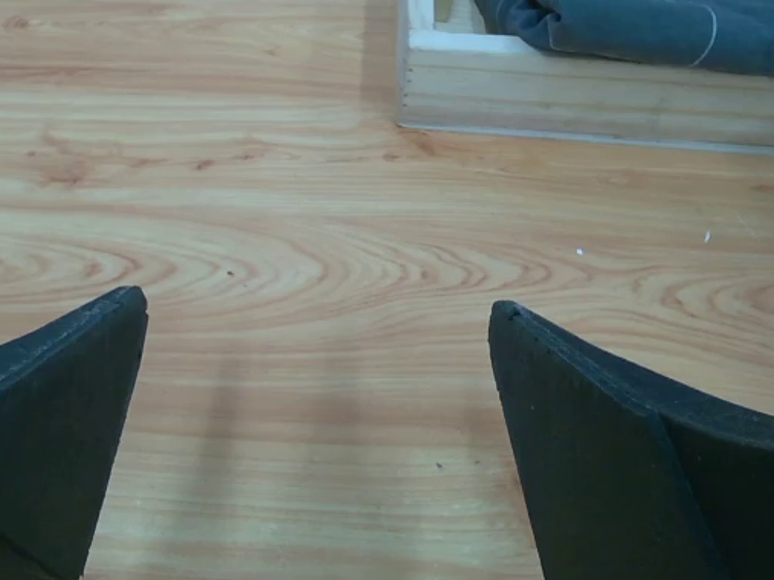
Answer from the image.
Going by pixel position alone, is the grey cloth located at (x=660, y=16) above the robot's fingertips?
Yes.

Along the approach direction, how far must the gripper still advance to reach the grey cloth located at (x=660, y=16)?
156 millimeters.

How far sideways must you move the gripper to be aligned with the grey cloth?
Right by 144 millimeters.

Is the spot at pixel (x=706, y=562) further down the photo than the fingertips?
Yes.

